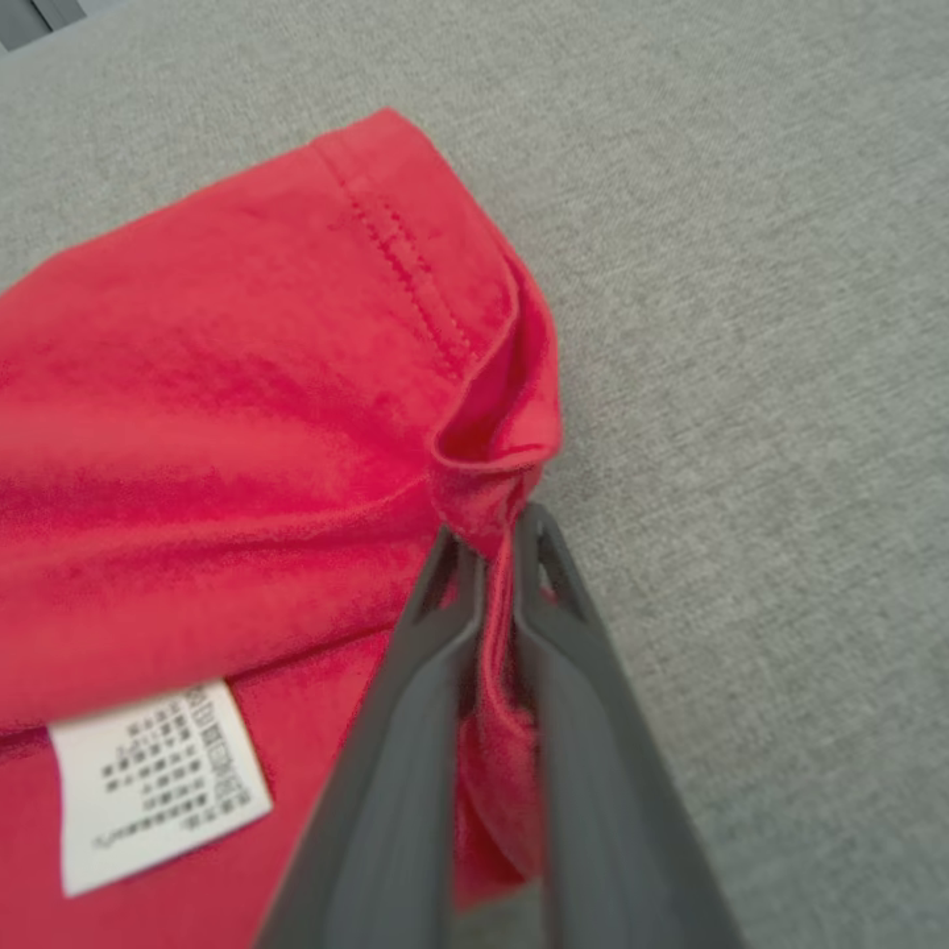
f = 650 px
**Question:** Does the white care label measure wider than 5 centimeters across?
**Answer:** No

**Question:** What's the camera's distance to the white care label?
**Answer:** About 9.3 centimeters

